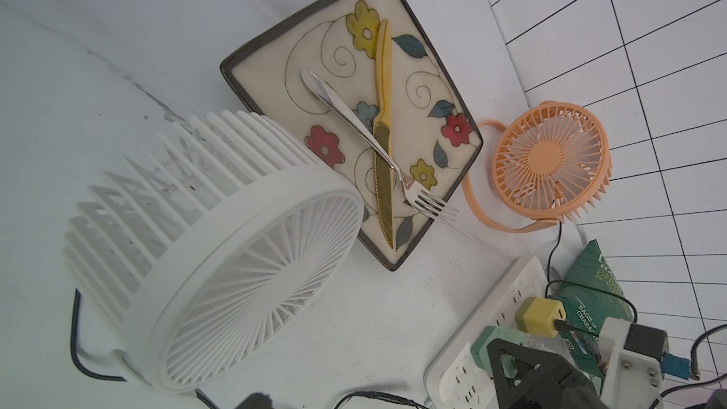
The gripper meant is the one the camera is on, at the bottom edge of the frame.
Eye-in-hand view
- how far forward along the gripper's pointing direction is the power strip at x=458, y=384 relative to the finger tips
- Approx. 172 mm
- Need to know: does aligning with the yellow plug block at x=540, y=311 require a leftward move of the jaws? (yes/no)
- No
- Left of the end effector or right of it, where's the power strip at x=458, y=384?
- Right
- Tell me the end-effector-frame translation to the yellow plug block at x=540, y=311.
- Right 168 mm, down 175 mm, forward 233 mm
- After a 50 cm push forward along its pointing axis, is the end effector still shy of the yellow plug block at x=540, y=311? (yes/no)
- No
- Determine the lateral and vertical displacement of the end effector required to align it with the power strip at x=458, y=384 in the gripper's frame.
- Right 63 mm, down 217 mm
